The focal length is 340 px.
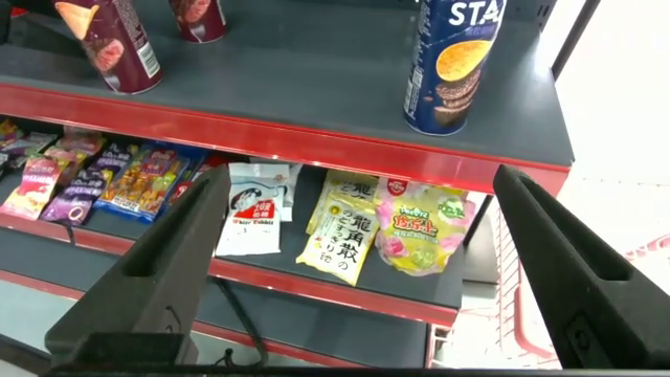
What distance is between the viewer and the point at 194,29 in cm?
47.3

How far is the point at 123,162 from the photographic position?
0.902 m

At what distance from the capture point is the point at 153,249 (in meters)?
0.084

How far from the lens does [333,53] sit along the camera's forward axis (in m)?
0.458

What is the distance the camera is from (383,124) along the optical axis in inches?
14.06

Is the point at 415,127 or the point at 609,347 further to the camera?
the point at 415,127

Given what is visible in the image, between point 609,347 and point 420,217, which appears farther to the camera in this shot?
point 420,217

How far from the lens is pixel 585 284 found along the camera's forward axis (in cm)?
7.7

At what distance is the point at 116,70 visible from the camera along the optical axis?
0.383 m

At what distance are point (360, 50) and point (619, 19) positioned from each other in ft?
1.702

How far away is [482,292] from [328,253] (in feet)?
2.443

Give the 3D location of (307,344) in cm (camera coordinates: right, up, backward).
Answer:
(-7.1, -45.0, -100.3)

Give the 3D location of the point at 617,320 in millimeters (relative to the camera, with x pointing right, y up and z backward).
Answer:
(56, -26, -68)

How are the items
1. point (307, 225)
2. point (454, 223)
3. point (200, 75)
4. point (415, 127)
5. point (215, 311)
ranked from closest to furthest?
point (415, 127) < point (200, 75) < point (454, 223) < point (307, 225) < point (215, 311)

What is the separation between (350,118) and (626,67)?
0.658 m

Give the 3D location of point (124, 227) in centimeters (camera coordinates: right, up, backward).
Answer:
(-47.5, -9.0, -79.6)

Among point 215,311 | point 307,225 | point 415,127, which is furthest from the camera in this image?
point 215,311

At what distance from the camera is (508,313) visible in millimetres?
499

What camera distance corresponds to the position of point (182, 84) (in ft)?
1.388

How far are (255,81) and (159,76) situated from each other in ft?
0.386

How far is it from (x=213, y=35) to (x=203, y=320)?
2.896 ft

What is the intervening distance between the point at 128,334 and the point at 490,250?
1340 mm

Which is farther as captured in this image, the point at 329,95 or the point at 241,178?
the point at 241,178
